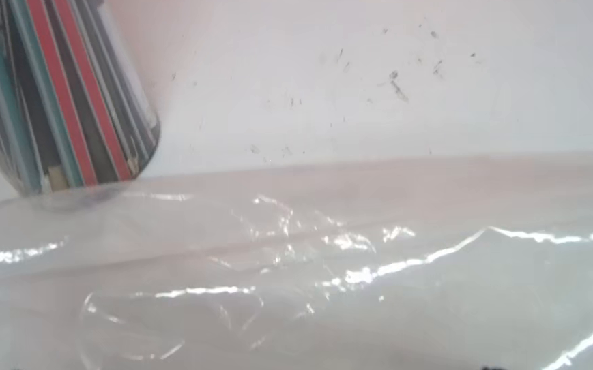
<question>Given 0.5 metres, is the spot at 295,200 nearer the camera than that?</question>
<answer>yep</answer>
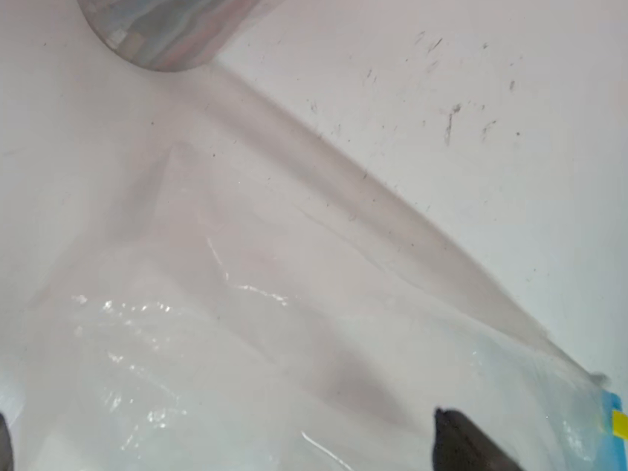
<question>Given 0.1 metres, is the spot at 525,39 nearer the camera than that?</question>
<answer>nope</answer>
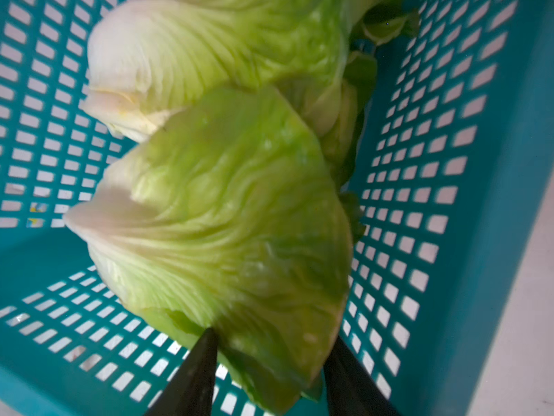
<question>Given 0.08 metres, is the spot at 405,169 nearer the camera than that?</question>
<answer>nope</answer>
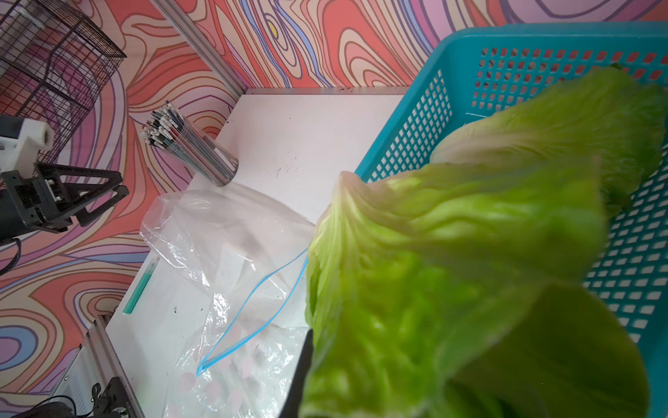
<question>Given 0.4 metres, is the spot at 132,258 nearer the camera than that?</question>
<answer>nope</answer>
